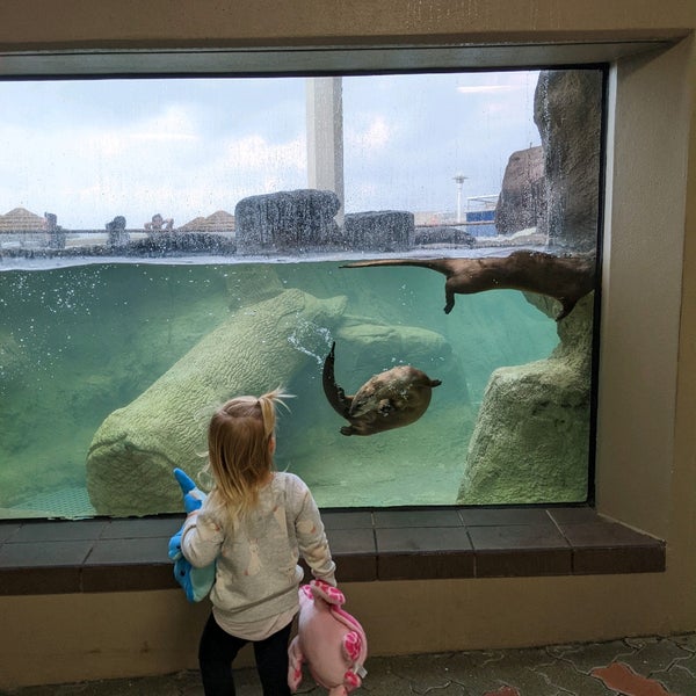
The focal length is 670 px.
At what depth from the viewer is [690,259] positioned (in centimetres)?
250

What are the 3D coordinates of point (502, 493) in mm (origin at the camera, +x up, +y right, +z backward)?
(-688, 731, -3184)

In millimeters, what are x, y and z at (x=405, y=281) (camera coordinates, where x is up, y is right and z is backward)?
(302, 260, -3049)

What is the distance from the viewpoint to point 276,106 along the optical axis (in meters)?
2.85

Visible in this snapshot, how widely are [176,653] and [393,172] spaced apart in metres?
2.14

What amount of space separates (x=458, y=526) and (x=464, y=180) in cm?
147

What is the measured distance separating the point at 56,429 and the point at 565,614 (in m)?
2.43

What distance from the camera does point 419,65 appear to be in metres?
2.70

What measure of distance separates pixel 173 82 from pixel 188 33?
55cm

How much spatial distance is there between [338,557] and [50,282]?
5.75ft

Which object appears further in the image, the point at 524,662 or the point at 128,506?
the point at 128,506

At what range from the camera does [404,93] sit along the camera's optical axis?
2834 millimetres

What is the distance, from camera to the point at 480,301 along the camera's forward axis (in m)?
3.11

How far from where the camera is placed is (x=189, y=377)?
125 inches

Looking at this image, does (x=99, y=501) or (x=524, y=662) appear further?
(x=99, y=501)

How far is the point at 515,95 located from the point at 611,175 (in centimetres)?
52

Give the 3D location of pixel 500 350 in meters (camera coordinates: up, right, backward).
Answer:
(-0.01, 0.73, -3.22)

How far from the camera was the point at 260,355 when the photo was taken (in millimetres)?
3186

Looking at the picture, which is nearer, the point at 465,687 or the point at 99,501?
the point at 465,687

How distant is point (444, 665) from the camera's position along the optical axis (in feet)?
8.54

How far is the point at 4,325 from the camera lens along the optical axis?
312 centimetres
